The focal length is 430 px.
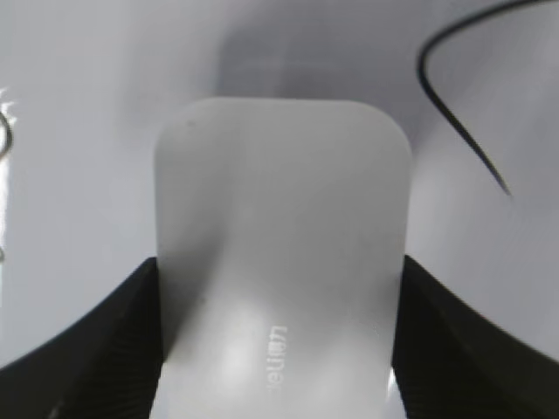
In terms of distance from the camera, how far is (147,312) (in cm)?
9.6

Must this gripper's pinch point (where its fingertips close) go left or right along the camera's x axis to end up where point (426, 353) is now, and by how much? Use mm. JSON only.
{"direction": "right", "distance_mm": 31}

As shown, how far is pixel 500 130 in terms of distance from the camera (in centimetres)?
15.9

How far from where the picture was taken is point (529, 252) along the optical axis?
17.6 centimetres

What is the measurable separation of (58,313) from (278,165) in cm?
15.6

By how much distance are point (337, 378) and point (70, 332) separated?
6.5 centimetres

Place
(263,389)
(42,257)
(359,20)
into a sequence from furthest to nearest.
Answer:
(42,257)
(359,20)
(263,389)

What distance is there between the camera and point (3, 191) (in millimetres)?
178

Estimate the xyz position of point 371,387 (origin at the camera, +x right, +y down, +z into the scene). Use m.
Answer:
(0.023, 0.050, 0.111)

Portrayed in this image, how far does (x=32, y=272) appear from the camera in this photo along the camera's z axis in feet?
0.631

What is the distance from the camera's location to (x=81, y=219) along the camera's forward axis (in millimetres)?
182

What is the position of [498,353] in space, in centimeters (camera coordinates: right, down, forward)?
(3.6, 2.7, 7.2)

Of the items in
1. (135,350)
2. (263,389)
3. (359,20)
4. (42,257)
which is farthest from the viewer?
(42,257)

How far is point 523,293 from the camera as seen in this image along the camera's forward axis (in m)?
0.183

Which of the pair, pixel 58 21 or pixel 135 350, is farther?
pixel 58 21

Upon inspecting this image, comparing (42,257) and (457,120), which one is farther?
(42,257)

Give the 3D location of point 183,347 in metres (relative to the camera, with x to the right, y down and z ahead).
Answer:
(-0.025, 0.039, 0.109)

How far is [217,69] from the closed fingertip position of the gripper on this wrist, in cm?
8.3

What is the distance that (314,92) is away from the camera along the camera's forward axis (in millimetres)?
158

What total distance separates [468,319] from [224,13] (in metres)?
0.124

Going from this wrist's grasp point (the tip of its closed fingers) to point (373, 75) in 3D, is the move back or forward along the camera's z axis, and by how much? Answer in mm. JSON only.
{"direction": "forward", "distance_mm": 34}

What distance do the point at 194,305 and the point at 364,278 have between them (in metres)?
0.043

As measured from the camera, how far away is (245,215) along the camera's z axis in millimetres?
101

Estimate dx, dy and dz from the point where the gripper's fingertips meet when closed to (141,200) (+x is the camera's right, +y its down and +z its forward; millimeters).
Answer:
(-57, -23, 57)

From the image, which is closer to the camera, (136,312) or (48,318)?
(136,312)

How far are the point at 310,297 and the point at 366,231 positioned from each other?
21 millimetres
